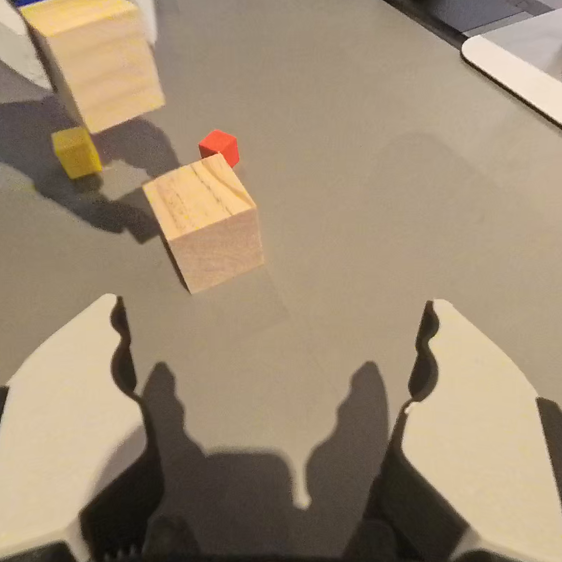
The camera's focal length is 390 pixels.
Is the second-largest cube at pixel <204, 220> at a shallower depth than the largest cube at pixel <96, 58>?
No

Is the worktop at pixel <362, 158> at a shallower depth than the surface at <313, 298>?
No

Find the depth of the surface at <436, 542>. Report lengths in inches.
2.4 inches

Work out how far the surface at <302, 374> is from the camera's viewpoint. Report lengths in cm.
20.7 centimeters

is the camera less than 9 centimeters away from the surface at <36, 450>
Yes

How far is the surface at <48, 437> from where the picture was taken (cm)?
6.9 centimeters

